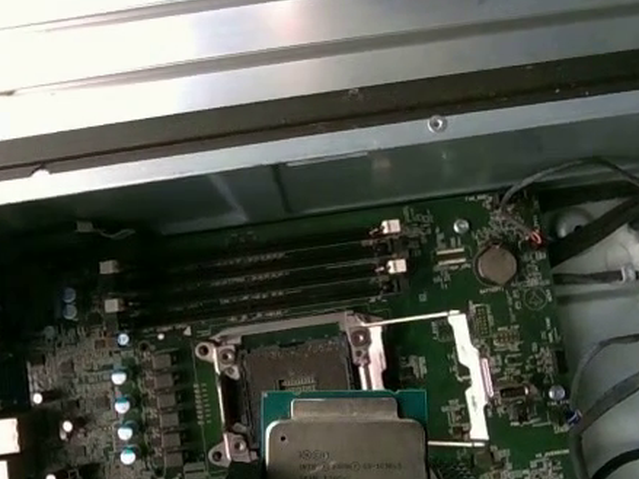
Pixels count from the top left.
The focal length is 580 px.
Pixel 310,85 lies at roughly 332 mm from the camera.
distance from pixel 481,339 to pixel 405,0 is roughly 198 mm
Comparing pixel 121,408 with pixel 532,93, the object at greater depth is pixel 121,408.
Measured from the camera, pixel 41,428 is 298 mm away.
From the lens, pixel 481,339 is about 305 mm away.
A string stretched from pixel 310,85 to pixel 41,428 would measure 239 mm.
The z-distance from the camera to pixel 486,261 is 305 mm.
From where the picture was taken, pixel 405,0 is about 338 mm away.
